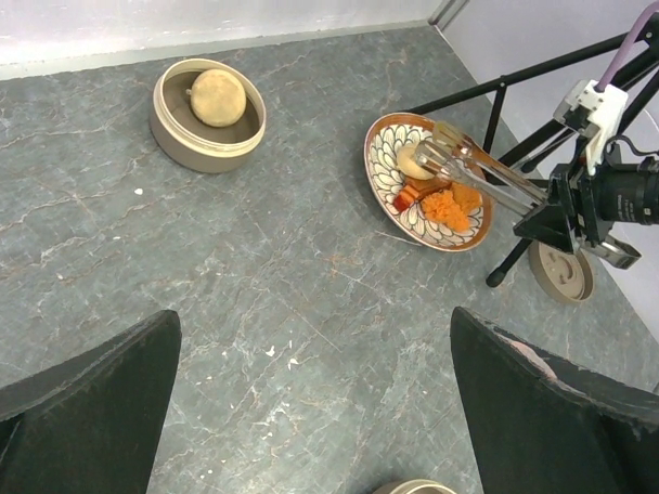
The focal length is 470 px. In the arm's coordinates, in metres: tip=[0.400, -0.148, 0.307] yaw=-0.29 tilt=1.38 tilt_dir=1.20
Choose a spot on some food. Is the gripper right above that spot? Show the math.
Food: at (218, 91)
Spot straight below the gripper: (173, 435)
Gap right in the image ~ -0.009 m, ignoring height (the point only appears right of the landing spot because of the viewpoint)
Gap up in the image ~ 0.331 m
Image right, in the arm's axes = (cos(yaw), sin(yaw)) = (cos(-0.29), sin(-0.29)) = (0.958, -0.286)
Image up, in the arm's axes = (-sin(yaw), cos(yaw)) = (0.286, 0.958)
Move = gap right * image right + gap up * image up = -0.009 * (0.958, -0.286) + 0.331 * (0.286, 0.958) = (0.086, 0.320) m
Goal = tip + move = (0.400, -0.148) + (0.086, 0.320) = (0.486, 0.172) m
Distance to move = sqrt(0.086**2 + 0.320**2) = 0.331 m
Lined up (within 0.02 m)? 0.331 >= 0.02, so no
